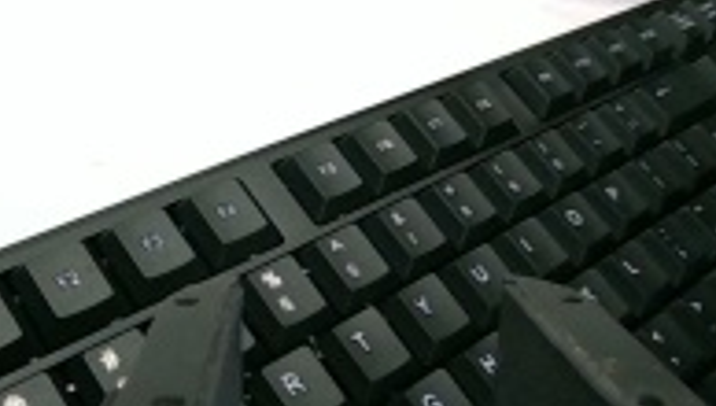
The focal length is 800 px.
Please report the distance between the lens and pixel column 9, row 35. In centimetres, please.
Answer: 21.2 centimeters.
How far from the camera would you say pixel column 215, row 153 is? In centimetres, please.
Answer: 21.3 centimeters.
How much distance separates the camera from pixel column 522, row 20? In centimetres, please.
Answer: 29.9 centimeters.
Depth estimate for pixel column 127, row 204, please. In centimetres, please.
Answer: 16.8 centimeters.
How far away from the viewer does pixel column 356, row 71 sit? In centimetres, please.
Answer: 25.2 centimeters.
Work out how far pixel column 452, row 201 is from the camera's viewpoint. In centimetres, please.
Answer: 19.9 centimeters.
